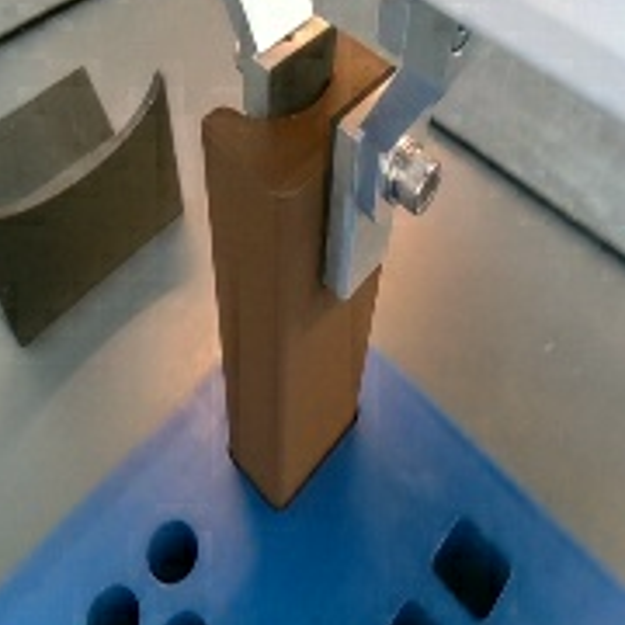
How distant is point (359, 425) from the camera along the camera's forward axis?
22.6 cm

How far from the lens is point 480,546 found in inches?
8.23

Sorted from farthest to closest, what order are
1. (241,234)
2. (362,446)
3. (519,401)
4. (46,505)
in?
(519,401)
(46,505)
(362,446)
(241,234)

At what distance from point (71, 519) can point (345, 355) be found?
0.379ft

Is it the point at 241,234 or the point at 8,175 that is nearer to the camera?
the point at 241,234

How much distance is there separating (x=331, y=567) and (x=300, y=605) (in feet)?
0.05

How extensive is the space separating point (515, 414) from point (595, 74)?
0.789 feet

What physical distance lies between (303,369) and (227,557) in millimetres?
69

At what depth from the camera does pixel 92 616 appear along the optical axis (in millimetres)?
186

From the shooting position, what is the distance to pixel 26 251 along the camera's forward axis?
10.95 inches

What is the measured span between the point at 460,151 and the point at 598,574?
0.25m

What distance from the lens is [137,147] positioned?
12.14 inches

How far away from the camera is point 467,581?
224 mm

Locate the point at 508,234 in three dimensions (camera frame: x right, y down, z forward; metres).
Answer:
(0.125, -0.037, 0.354)

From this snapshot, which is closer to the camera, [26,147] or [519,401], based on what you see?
[519,401]

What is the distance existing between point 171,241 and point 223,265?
20.7 cm

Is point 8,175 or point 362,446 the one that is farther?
point 8,175

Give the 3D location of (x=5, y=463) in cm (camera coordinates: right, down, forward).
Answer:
(-15.7, 5.8, 26.6)

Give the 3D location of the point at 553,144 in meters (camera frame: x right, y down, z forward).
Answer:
(0.157, -0.082, 0.364)

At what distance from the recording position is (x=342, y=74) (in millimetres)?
140

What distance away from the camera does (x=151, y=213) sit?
33.7cm

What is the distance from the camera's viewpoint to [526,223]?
0.36 m

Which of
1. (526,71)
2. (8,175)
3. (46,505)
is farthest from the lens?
(526,71)
